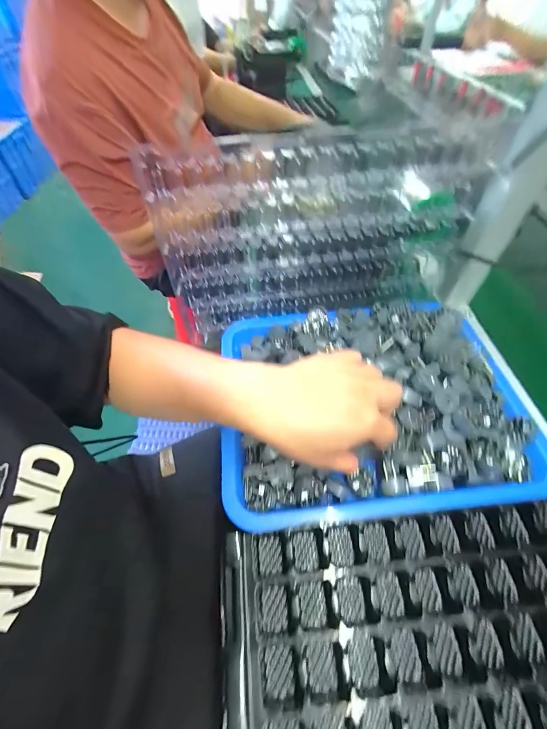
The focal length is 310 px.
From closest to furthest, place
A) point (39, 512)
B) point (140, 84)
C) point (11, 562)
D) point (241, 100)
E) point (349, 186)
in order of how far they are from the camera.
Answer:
point (11, 562)
point (39, 512)
point (349, 186)
point (140, 84)
point (241, 100)

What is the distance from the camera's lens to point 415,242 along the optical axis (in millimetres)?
389

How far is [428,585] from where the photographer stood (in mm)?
266

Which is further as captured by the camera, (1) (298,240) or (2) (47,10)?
(2) (47,10)

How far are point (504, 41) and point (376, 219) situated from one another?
8.372ft

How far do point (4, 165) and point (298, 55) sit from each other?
6.740 ft

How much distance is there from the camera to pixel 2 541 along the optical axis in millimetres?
201

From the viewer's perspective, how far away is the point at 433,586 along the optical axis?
0.873 feet

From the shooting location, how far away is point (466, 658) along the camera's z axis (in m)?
0.231

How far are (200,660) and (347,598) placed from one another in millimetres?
195

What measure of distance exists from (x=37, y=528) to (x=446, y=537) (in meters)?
0.348

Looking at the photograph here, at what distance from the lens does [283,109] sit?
30.96 inches

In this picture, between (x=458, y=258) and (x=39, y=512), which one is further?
(x=458, y=258)

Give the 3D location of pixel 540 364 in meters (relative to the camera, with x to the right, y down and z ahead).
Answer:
(0.534, 0.000, 0.613)

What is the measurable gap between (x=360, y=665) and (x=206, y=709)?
179 mm

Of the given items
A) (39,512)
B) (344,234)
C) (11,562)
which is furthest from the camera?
(344,234)

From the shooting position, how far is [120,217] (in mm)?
561

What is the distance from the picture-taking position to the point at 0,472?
209 mm

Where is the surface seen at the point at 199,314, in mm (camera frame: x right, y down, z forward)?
(-103, -69, 426)

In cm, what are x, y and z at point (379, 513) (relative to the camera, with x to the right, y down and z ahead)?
(9.5, 13.4, 27.5)

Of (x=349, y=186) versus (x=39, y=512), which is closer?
(x=39, y=512)

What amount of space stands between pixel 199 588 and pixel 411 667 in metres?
0.242

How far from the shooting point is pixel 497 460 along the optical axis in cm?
30.2
